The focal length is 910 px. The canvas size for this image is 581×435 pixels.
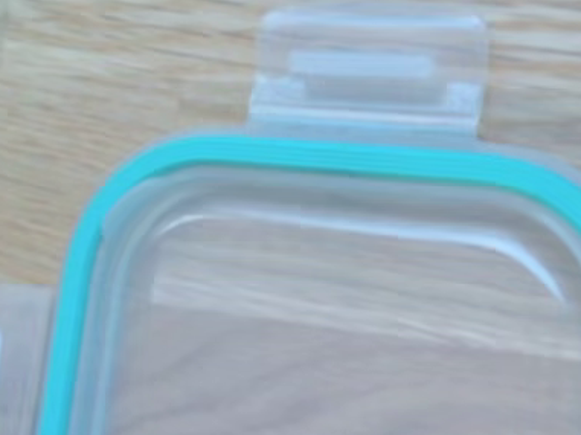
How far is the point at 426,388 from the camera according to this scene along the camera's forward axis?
0.181 m

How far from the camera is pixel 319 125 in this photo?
19.7 cm

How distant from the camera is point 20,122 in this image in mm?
225

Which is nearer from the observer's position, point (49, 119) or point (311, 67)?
point (311, 67)

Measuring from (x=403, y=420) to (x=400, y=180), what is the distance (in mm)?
49

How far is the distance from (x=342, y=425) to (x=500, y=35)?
0.085 m

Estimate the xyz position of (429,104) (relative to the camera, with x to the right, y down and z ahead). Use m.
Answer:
(0.029, -0.023, 0.189)

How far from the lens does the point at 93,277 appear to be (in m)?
0.212

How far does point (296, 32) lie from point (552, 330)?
3.29 inches

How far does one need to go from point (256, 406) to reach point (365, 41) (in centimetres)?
8.1

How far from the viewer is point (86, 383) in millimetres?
209

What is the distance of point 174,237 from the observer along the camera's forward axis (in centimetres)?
20.6

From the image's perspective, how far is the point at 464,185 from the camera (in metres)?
0.184

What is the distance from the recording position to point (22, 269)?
0.220 metres

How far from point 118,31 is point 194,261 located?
5.8 centimetres

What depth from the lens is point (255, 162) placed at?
19.9 centimetres

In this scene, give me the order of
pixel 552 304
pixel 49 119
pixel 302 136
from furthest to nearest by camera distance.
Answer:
1. pixel 49 119
2. pixel 302 136
3. pixel 552 304

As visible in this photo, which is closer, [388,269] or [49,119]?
[388,269]

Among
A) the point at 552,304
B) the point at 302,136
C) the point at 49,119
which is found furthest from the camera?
the point at 49,119

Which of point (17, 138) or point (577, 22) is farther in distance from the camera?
point (17, 138)

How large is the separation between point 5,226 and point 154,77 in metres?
0.052

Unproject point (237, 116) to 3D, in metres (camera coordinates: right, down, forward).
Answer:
(-0.012, -0.022, 0.204)

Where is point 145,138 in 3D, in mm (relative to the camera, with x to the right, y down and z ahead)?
(-33, -18, 212)
